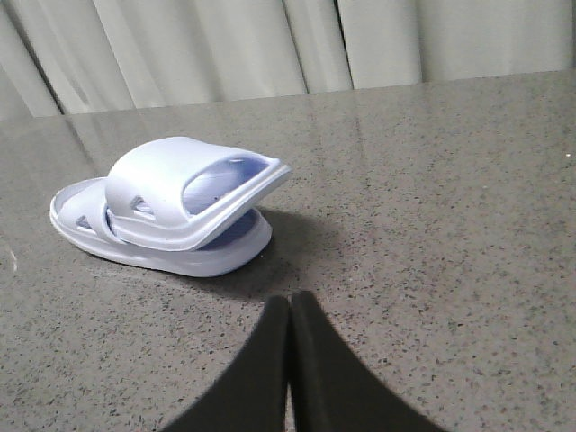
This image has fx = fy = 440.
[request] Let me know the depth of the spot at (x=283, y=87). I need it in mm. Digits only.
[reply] 684
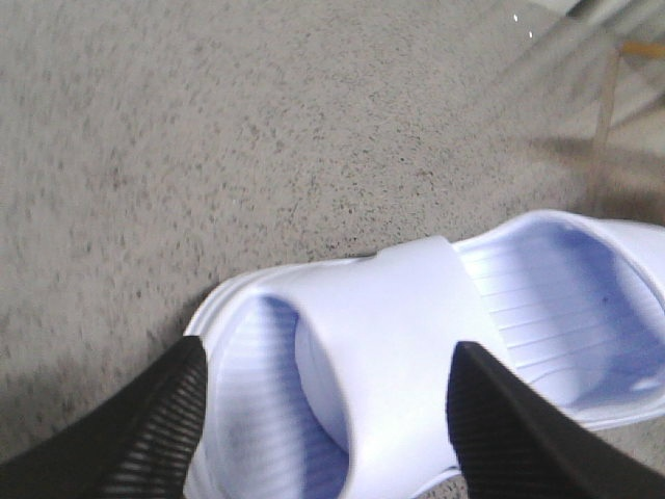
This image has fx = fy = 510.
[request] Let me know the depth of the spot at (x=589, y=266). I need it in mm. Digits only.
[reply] 256
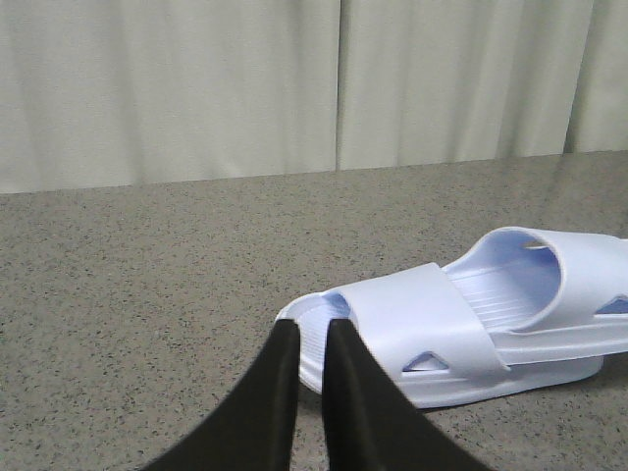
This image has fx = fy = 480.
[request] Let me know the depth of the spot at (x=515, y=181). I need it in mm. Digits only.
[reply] 671
